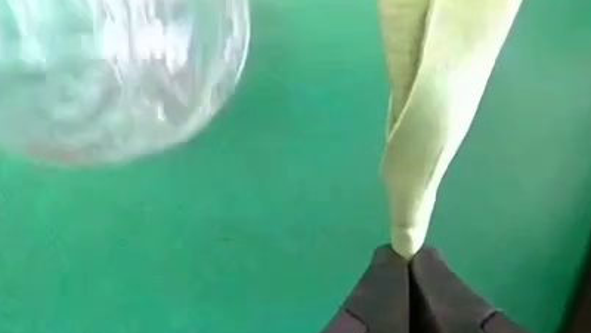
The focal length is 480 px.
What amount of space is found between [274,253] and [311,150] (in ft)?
0.16

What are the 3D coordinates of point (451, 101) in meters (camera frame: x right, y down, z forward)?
(0.032, -0.013, 0.095)

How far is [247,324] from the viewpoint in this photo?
0.22 m

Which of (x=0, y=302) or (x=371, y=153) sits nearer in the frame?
(x=371, y=153)

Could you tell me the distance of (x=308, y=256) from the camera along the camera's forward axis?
0.21m

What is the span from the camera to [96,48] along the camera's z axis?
188mm

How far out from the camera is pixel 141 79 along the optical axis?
19.1cm

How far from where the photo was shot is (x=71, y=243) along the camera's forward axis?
8.43 inches

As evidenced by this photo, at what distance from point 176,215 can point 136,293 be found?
0.04 metres

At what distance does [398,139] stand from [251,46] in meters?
0.10

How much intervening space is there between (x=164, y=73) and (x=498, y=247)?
0.16 m

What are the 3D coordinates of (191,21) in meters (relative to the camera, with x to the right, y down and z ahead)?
(-0.037, -0.053, 0.183)

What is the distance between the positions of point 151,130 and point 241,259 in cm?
6.5

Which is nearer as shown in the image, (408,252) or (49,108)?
(408,252)

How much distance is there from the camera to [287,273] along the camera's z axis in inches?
8.35

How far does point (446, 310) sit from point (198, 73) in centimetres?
14.4

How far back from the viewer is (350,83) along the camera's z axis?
0.18 m

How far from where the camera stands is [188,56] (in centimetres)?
18.7

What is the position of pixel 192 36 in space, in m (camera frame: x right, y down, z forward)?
(-0.037, -0.048, 0.184)

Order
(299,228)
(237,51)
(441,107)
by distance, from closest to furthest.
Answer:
(441,107) → (237,51) → (299,228)

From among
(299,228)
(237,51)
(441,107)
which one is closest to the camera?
(441,107)

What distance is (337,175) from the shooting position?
7.75 inches

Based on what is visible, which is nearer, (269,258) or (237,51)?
(237,51)
